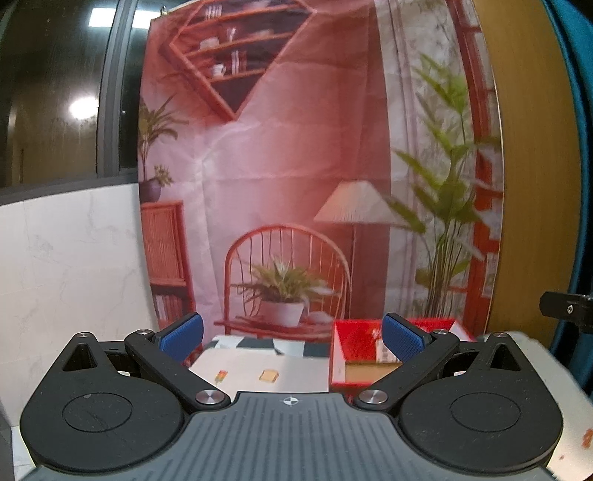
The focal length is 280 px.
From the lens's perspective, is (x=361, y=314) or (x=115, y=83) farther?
(x=115, y=83)

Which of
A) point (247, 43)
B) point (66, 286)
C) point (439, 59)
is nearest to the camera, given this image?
point (439, 59)

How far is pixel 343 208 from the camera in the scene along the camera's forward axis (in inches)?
31.25

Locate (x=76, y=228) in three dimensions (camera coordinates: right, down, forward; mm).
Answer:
(-869, -85, 869)

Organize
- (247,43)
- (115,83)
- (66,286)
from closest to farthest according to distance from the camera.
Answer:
1. (247,43)
2. (66,286)
3. (115,83)

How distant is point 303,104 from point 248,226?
16.18 inches

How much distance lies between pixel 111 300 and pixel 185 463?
49.40 inches

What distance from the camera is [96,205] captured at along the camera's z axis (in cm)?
92.7

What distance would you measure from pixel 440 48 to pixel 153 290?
4.403 feet

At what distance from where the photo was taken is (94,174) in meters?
1.009

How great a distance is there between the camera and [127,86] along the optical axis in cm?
100.9

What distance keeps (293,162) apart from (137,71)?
3.419 feet

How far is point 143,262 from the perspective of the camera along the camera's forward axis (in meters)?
1.117

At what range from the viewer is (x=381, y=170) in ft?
2.449

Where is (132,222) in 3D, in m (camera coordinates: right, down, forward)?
(-0.685, -0.119, 1.055)

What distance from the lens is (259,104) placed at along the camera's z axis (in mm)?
758

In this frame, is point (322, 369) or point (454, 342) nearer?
point (454, 342)

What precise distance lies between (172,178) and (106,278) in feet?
1.792

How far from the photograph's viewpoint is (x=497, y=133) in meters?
0.636

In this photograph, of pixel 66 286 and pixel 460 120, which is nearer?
pixel 460 120

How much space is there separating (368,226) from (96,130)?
1.243 m

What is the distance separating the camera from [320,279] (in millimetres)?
861

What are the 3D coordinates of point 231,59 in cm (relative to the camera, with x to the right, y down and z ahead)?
(-19.4, -61.5, 72.8)
